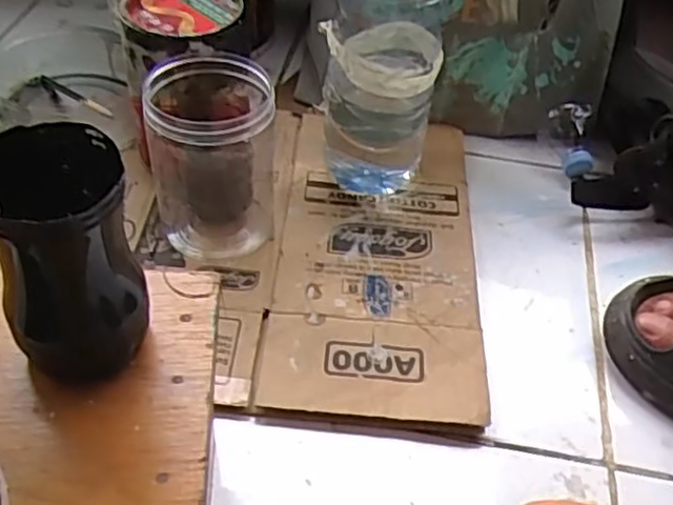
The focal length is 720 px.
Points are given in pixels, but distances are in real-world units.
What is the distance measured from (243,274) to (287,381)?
10.3 cm

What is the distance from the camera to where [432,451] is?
0.450 meters

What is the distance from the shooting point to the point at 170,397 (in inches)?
12.56

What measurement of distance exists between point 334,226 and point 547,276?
17.3 centimetres

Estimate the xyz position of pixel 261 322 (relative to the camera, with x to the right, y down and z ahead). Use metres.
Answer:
(-0.053, 0.050, 0.509)

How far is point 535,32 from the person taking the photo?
2.017ft

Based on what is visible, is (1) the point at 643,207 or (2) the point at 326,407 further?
(1) the point at 643,207

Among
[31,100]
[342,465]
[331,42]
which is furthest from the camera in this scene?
[31,100]

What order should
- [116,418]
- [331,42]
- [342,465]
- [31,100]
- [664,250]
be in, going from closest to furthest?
[116,418]
[342,465]
[331,42]
[664,250]
[31,100]

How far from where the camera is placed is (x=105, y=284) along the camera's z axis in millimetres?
303

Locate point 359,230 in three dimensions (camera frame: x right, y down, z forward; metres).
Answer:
(0.018, -0.018, 0.582)

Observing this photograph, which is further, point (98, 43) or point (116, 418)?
point (98, 43)

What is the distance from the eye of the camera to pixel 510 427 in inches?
18.40

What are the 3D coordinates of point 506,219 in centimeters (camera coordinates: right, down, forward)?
(14.4, -2.8, 60.8)

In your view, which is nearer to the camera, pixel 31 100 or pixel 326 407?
pixel 326 407

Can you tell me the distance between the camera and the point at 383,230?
1.912 ft

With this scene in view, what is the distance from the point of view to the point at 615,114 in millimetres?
629

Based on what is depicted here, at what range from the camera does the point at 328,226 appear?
0.580 metres

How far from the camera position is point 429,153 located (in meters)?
0.650

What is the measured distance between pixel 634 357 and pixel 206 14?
0.398 m

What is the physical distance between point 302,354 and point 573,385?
0.190 meters

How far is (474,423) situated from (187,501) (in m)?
0.227

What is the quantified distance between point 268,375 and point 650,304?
0.274 metres
